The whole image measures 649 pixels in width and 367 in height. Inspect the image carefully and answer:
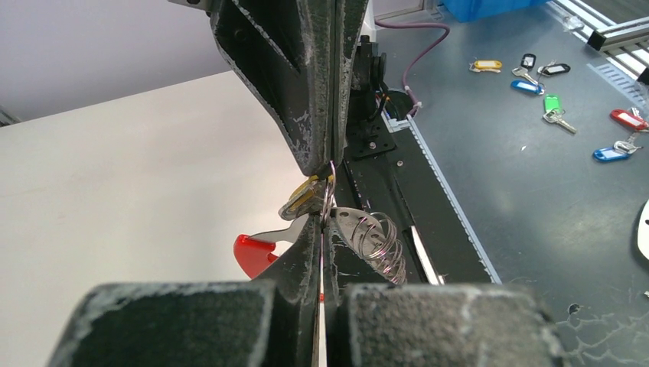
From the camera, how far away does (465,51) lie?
25.50 inches

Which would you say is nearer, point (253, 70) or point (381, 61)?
point (253, 70)

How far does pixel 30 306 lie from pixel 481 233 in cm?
62.1

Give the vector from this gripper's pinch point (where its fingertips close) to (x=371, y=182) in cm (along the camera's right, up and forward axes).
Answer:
(7.0, 2.1, 34.5)

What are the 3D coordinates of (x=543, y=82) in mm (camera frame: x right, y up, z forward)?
(380, 179, 568)

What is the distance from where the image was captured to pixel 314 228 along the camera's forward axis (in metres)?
0.127

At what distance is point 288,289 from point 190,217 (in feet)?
1.570

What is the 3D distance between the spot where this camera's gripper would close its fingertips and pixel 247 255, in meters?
0.047

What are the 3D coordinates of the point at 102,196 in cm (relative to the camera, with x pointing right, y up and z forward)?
(-38.1, -2.1, 55.7)

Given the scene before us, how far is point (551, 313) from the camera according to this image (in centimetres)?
35.6

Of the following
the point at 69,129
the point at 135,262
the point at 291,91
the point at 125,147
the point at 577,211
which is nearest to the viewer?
the point at 291,91

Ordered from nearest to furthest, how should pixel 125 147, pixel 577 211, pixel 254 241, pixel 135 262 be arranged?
1. pixel 254 241
2. pixel 577 211
3. pixel 135 262
4. pixel 125 147

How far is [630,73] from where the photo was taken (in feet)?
1.815

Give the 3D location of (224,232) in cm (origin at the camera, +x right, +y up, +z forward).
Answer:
(-14.9, -7.1, 48.1)

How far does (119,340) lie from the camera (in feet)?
0.101

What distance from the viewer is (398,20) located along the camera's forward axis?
0.751 m

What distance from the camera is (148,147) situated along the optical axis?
614mm

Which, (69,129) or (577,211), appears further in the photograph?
(69,129)

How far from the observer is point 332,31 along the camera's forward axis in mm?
112

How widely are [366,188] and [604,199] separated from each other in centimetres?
31.1

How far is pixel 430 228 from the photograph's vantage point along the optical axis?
434 mm

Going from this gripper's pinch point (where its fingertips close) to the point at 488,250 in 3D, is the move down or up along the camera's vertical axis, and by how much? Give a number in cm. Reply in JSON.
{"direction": "down", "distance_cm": 6.4}

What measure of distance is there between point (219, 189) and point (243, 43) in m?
0.419

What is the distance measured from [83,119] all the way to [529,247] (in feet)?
2.799

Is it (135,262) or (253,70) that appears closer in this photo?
(253,70)

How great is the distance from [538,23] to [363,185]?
0.538m

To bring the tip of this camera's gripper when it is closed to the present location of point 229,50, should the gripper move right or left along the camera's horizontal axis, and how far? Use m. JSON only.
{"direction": "left", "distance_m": 0.040}
